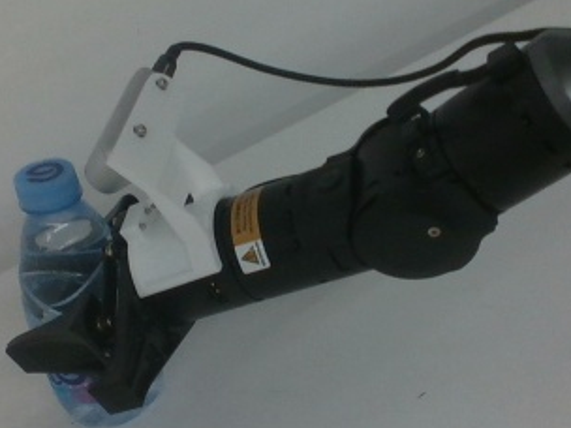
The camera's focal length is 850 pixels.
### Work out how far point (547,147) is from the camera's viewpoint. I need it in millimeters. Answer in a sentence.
Measured from the camera, point (547,147) is 351mm away.

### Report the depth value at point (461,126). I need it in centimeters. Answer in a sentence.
The distance from the camera to point (461,126) is 36.7cm.

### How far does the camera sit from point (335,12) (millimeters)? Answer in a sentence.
The distance from the camera to point (335,12) is 785mm.

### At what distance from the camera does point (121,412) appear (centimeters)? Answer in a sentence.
Point (121,412) sits 52.0cm from the camera.

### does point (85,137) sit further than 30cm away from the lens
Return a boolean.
True

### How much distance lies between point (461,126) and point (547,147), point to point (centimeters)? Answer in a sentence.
The distance of point (461,126) from point (547,147) is about 3.7cm.

